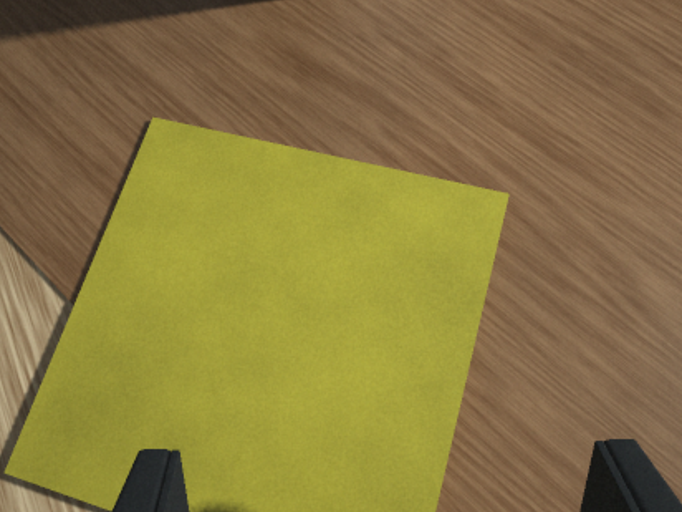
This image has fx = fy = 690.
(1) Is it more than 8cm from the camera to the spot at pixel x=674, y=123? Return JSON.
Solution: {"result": true}
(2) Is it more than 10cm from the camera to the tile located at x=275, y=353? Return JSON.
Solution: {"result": true}
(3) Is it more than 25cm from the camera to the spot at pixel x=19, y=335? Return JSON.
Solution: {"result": false}
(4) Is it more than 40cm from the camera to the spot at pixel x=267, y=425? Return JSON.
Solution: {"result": false}
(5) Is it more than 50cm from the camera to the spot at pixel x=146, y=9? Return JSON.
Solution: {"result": false}
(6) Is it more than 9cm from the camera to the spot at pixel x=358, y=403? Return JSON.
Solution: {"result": true}
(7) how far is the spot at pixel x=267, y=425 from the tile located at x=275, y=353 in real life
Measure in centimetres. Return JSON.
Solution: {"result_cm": 1.8}
